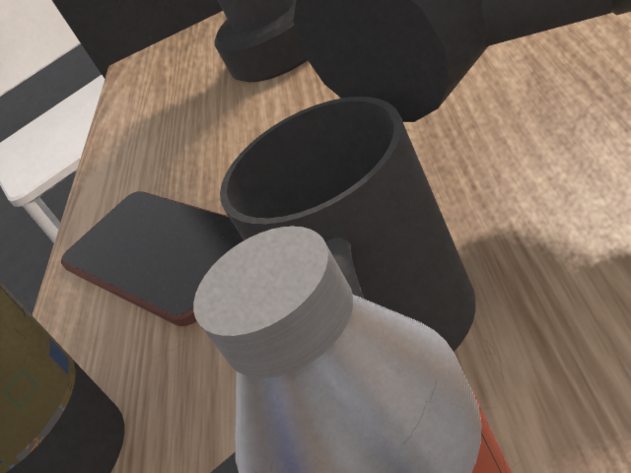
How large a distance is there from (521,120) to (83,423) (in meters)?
0.267

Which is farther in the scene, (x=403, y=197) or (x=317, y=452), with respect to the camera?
(x=403, y=197)

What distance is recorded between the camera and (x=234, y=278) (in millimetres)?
156

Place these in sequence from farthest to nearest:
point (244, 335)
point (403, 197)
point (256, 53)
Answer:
point (256, 53) > point (403, 197) > point (244, 335)

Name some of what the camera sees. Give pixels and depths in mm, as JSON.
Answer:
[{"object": "mug", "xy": [363, 217], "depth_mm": 261}]

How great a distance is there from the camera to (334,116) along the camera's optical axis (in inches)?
12.29

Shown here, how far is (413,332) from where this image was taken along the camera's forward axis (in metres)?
0.170

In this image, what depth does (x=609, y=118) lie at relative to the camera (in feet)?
1.242

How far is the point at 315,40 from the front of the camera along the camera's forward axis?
0.306 m

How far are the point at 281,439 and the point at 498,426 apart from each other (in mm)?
143

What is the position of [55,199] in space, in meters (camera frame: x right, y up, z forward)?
(-0.950, 0.135, 2.780)

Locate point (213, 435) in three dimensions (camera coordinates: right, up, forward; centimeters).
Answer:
(-4.4, -8.7, 33.1)

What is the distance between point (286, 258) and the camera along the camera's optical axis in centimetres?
15.3

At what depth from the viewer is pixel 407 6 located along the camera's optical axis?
0.265 meters

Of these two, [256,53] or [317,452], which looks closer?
[317,452]

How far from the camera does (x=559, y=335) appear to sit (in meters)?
0.293

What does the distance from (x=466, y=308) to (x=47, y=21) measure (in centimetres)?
192.8

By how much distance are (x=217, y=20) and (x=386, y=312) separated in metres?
0.630
